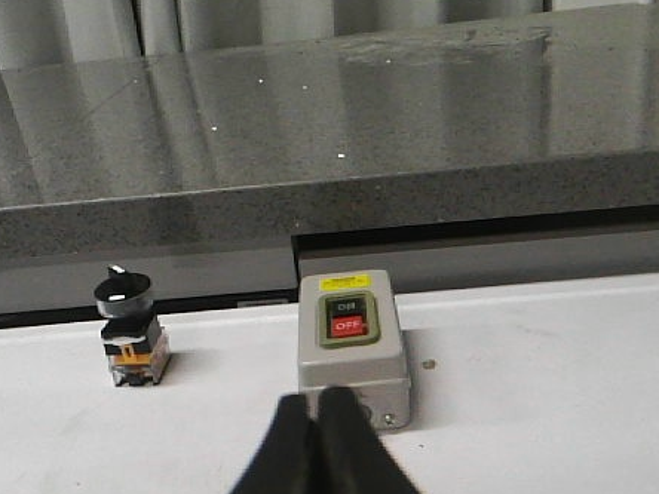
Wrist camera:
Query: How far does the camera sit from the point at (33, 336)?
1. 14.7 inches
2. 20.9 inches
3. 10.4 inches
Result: 2
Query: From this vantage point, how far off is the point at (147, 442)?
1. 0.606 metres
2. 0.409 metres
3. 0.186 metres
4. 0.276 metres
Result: 2
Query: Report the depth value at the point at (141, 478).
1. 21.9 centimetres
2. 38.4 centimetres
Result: 2
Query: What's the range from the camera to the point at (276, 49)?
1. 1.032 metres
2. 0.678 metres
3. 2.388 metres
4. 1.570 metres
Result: 1
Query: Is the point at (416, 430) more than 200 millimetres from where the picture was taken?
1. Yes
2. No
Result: 1
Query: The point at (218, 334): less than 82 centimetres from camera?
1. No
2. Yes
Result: 2
